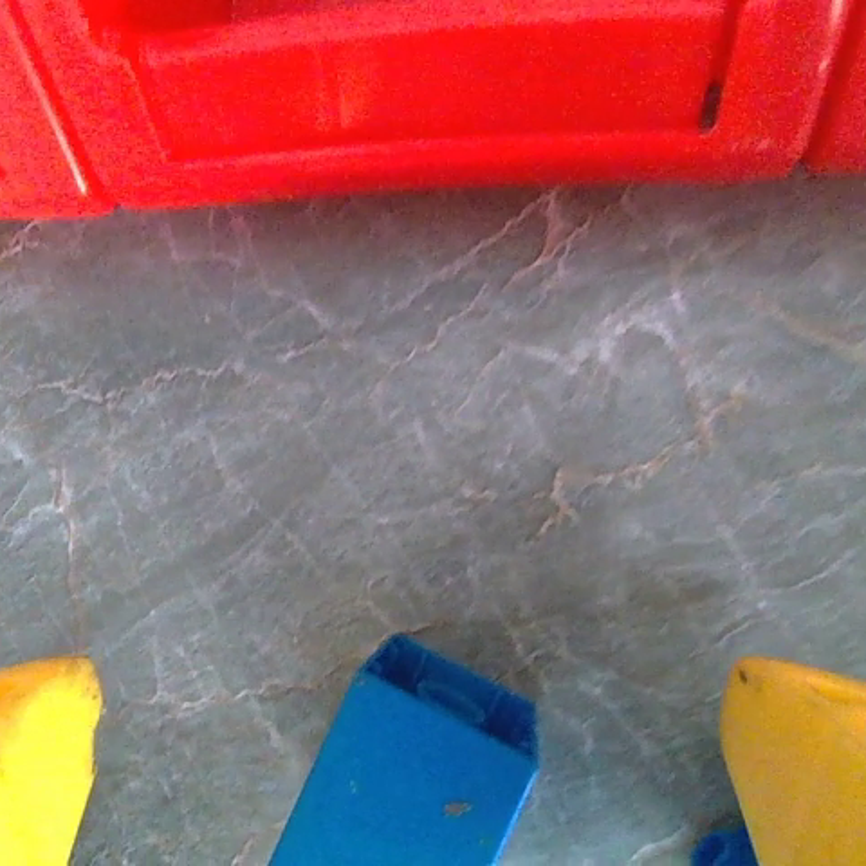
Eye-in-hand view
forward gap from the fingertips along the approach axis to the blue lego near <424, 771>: 6 mm
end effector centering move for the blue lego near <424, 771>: right: 2 mm, down: 24 mm
